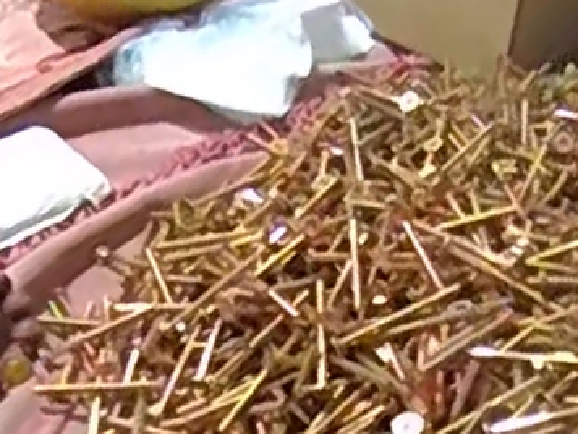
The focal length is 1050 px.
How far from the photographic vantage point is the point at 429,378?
51.2 cm

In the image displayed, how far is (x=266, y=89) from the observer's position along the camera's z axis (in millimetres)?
799

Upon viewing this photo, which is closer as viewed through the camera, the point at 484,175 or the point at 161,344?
the point at 161,344

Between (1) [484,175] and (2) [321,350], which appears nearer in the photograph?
(2) [321,350]

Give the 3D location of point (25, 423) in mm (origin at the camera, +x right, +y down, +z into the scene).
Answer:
(-139, 109, 552)

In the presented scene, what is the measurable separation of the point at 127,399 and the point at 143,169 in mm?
225

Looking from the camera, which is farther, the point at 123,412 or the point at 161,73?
the point at 161,73

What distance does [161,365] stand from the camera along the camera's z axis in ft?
1.870

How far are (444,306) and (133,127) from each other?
322 millimetres

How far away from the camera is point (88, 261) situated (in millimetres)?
650

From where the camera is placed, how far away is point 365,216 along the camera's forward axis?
0.590 meters

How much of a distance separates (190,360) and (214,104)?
0.275m

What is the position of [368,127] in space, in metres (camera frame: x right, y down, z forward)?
(0.051, -0.058, 0.678)

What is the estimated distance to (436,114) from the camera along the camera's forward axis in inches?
26.79

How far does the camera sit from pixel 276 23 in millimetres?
812

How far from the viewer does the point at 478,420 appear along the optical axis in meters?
0.494

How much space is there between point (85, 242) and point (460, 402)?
0.868 feet

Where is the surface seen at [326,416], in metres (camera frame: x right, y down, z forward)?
(0.018, 0.099, 0.524)

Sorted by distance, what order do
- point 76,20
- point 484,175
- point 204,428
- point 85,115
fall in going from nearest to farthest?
point 204,428, point 484,175, point 85,115, point 76,20

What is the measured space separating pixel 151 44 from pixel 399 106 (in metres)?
0.209

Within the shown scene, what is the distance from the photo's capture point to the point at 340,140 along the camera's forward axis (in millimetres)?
657

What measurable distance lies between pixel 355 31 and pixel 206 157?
0.698 feet

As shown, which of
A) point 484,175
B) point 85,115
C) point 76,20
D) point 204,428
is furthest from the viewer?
point 76,20
